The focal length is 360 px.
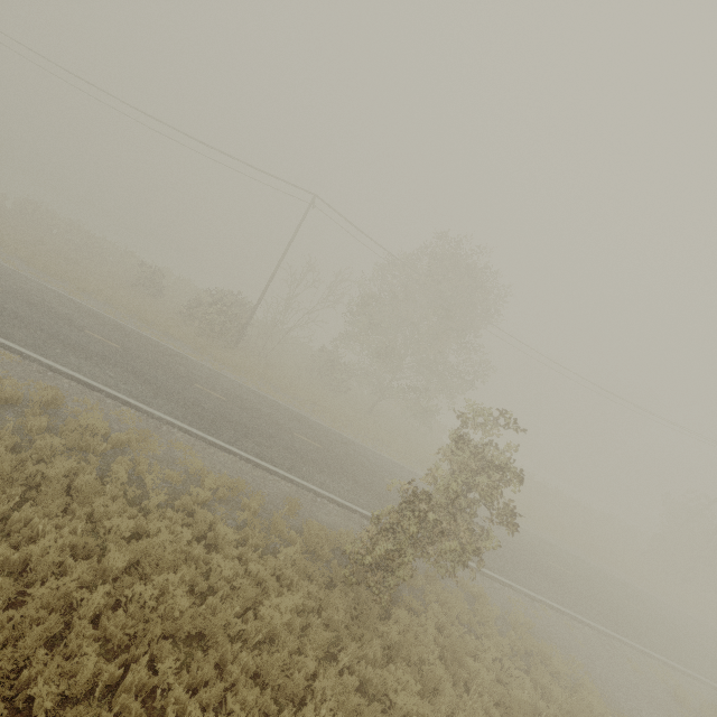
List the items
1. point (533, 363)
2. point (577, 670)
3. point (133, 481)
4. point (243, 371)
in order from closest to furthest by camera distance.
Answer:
point (133, 481) < point (577, 670) < point (243, 371) < point (533, 363)

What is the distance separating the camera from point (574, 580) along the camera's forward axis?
18.2 meters

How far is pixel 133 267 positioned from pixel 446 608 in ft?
108

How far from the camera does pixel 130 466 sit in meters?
9.46

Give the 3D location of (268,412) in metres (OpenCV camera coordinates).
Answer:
(-4.42, 2.66, 17.58)

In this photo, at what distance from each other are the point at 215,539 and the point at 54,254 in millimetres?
24085

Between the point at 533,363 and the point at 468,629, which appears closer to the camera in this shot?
the point at 468,629

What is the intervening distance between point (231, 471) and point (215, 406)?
4098mm

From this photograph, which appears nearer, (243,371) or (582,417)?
(243,371)

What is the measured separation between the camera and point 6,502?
7023mm

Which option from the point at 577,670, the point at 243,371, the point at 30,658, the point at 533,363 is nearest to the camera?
the point at 30,658

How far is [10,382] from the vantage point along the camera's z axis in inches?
402

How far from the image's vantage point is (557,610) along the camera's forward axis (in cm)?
1477

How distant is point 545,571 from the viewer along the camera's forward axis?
17.3m

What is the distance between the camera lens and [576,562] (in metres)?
21.1

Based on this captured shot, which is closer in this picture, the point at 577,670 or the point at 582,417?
the point at 577,670

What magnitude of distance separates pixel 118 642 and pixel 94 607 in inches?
29.3

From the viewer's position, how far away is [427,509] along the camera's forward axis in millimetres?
9305

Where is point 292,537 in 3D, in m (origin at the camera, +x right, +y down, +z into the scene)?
(-1.88, 5.12, 10.27)

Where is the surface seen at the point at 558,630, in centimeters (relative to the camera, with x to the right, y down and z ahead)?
(755, 1026, 1354)
